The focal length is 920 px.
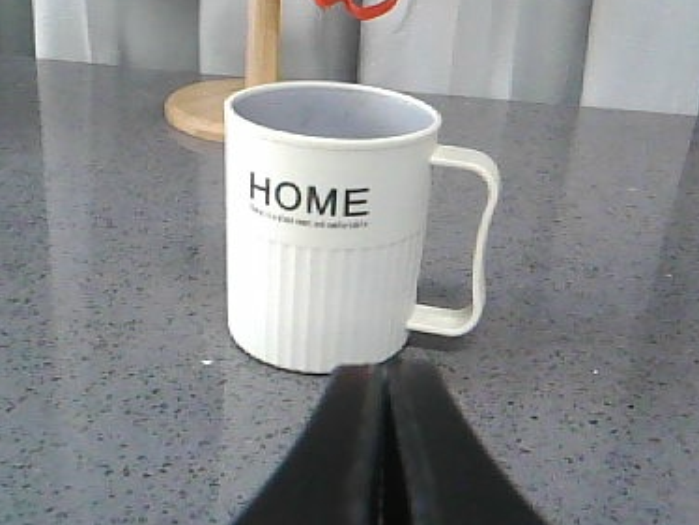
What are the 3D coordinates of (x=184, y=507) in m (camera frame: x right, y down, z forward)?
(-0.051, 0.075, 0.291)

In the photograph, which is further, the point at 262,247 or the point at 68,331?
the point at 68,331

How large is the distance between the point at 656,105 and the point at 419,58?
0.20 metres

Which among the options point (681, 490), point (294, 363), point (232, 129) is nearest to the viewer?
point (681, 490)

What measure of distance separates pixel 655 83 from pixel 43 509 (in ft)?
1.95

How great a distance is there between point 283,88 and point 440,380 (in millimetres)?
287

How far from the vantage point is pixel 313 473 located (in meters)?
0.09

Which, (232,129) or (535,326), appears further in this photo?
(535,326)

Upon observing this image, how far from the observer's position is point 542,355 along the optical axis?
0.38 meters

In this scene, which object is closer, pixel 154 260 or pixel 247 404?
pixel 247 404

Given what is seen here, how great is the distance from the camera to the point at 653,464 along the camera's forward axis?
32.0 cm

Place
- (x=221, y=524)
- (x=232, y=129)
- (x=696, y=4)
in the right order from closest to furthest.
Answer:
(x=221, y=524) → (x=232, y=129) → (x=696, y=4)

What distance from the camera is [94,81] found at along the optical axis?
71.4cm

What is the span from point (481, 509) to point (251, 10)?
0.58 metres

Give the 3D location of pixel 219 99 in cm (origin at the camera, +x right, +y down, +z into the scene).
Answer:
(-9.2, -11.5, 65.0)

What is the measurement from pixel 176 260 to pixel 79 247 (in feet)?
0.16

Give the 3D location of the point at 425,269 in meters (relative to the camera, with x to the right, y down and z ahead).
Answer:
(0.037, 0.004, 0.450)

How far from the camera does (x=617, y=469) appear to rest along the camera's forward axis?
31.6 cm

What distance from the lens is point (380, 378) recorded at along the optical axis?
109mm

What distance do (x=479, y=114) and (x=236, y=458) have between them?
44.8 cm

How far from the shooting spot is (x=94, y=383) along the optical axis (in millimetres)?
346

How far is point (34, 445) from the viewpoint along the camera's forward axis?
314 millimetres

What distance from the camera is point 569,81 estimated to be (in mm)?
759
